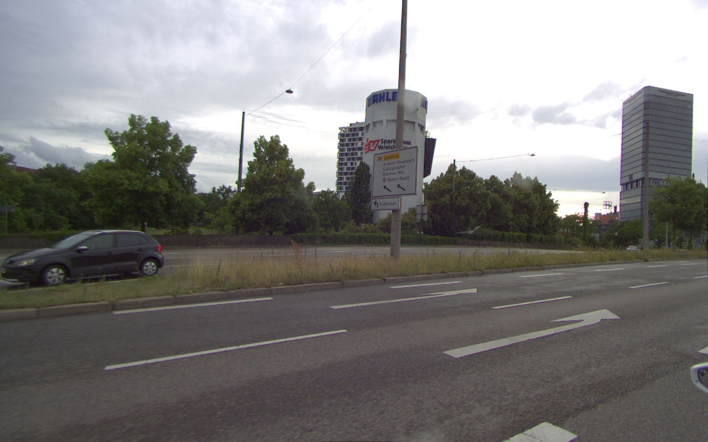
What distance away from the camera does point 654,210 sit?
41.1m

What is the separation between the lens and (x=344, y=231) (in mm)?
35703

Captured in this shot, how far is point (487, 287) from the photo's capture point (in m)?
9.62

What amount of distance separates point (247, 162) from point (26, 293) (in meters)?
25.8

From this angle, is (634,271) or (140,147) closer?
(634,271)

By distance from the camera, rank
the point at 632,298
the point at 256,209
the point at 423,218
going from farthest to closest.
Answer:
the point at 423,218 > the point at 256,209 > the point at 632,298

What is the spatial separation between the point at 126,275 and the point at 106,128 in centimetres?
2339

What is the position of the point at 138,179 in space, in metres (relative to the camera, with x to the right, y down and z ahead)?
(-14.93, -2.92, 24.90)

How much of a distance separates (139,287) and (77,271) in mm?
3866

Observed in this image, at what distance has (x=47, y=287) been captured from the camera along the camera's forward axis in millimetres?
7994

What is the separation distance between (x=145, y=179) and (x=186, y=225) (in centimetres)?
518

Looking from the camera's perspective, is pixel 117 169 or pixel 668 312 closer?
pixel 668 312

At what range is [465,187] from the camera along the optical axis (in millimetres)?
48547

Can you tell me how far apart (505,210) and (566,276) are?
46.2m

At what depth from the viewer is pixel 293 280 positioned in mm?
9470

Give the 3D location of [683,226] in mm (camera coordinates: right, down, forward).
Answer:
(43164, 337, 47889)

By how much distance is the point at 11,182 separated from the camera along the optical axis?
2489 cm

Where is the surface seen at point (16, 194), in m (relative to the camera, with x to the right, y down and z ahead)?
(-23.76, -1.98, 25.36)

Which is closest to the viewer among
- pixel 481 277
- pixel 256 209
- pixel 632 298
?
pixel 632 298

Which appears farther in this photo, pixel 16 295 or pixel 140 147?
pixel 140 147

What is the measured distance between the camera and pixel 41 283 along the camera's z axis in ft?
26.9

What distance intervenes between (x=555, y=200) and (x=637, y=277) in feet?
245

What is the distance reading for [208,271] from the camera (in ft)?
31.7
